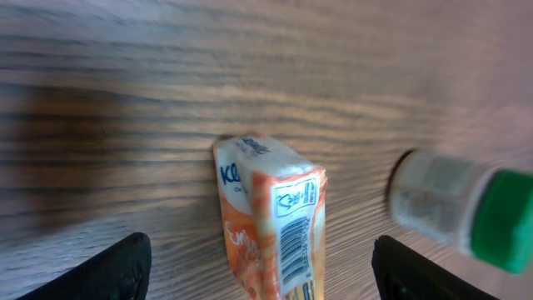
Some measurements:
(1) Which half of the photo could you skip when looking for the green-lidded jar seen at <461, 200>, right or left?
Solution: left
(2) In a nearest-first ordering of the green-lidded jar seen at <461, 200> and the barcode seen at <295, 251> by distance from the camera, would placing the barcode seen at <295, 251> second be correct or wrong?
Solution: wrong
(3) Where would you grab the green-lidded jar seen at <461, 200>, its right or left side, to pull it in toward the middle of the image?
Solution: left
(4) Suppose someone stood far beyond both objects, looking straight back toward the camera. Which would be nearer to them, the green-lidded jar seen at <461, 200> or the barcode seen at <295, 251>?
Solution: the green-lidded jar
